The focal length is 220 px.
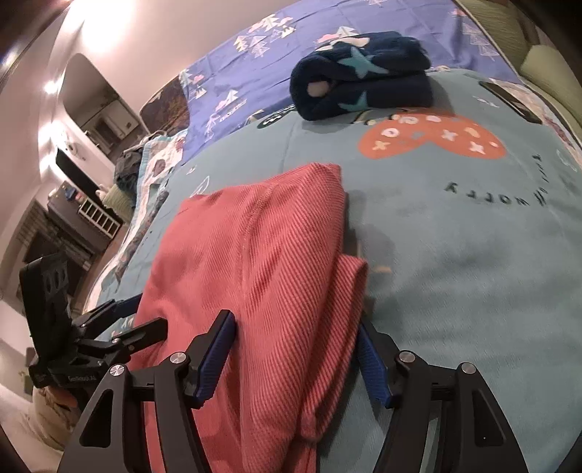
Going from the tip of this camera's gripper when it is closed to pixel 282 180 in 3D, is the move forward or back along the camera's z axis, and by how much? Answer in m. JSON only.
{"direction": "forward", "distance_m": 0.032}

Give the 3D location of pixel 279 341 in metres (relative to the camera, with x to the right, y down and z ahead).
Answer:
(-0.005, 0.035, 0.084)

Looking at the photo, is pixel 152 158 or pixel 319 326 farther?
pixel 152 158

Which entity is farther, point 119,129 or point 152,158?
point 119,129

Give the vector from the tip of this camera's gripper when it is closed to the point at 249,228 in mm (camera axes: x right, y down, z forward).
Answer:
(-29, -53, 15)

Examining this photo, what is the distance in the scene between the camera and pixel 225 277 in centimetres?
13.7

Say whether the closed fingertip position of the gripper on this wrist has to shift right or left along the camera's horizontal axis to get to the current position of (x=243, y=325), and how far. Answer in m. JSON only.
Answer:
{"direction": "left", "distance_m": 0.025}

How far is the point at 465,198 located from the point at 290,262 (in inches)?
4.84

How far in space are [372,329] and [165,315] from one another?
154 millimetres

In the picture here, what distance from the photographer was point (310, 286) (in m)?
0.094

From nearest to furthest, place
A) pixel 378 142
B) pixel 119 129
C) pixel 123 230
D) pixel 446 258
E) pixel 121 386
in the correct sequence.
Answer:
pixel 121 386 < pixel 446 258 < pixel 378 142 < pixel 119 129 < pixel 123 230

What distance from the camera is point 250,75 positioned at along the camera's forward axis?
74.6 centimetres

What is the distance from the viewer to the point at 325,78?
0.215m

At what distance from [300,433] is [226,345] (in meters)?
0.053

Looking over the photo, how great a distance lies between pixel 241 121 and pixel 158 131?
838mm

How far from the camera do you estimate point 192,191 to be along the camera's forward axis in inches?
13.95

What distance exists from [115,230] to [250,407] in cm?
448.0

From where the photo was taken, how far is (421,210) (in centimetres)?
12.4

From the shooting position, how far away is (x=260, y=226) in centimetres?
14.1

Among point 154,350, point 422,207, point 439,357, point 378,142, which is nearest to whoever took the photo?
point 439,357

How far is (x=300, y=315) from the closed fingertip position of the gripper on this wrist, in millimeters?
43

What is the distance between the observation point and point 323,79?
21.7 cm

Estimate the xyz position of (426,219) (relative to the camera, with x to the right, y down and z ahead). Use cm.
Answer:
(8.3, -2.1, 11.9)

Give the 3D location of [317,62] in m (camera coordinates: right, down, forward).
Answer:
(0.031, -0.233, 0.197)

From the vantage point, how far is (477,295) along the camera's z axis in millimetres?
83

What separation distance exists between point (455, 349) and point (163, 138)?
1465 mm

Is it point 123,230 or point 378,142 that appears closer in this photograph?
point 378,142
